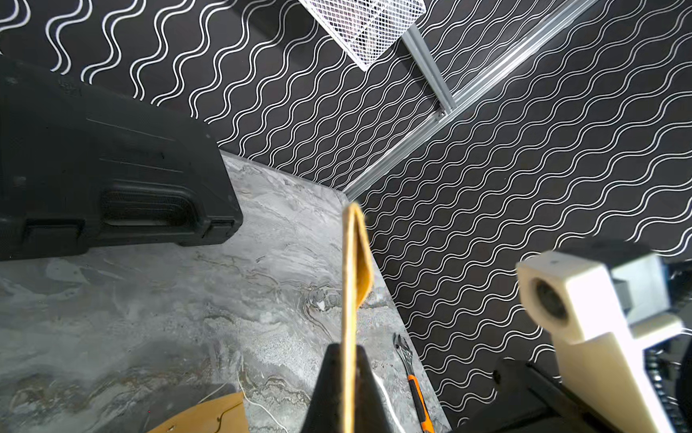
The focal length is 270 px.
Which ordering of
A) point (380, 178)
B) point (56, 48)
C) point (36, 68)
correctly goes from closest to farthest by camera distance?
point (36, 68), point (56, 48), point (380, 178)

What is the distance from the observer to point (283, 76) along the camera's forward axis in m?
0.491

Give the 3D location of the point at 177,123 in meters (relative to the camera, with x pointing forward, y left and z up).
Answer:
(0.378, 0.237, 0.122)

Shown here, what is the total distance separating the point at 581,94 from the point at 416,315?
63.0 centimetres

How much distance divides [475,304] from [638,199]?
14.66 inches

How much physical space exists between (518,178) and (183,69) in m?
0.717

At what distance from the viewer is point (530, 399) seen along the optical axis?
143 mm

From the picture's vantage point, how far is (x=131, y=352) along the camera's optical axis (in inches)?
10.53

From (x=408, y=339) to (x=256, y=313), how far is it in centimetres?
44.3

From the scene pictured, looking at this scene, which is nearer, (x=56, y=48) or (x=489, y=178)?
(x=56, y=48)

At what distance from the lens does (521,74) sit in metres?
0.669

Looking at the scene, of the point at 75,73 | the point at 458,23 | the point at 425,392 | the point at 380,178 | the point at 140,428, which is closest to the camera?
the point at 140,428

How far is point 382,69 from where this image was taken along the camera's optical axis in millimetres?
570

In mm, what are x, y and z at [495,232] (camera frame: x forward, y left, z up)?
(655, -368, -35)

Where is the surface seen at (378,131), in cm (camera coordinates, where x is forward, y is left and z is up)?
(73.4, -9.1, 22.0)

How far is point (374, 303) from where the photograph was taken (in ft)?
2.137

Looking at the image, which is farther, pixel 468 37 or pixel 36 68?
pixel 468 37

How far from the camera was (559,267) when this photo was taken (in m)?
0.123

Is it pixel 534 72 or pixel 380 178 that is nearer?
pixel 534 72

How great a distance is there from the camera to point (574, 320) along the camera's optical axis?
0.117m

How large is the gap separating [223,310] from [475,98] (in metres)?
0.758

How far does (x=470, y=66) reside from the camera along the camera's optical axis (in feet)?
2.164

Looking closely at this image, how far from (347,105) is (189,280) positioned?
18.10 inches
